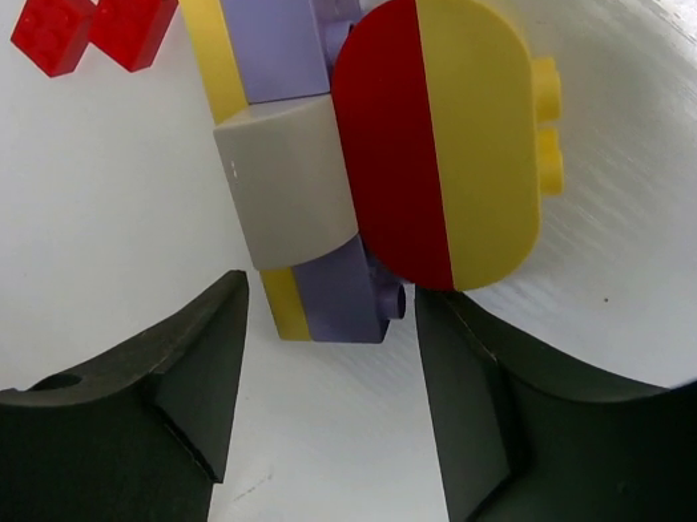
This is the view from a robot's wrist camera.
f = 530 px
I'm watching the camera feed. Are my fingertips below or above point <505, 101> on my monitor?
Below.
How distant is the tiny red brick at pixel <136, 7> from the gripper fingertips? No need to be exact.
About 9 centimeters.
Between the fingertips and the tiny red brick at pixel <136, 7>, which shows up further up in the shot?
The tiny red brick at pixel <136, 7>.
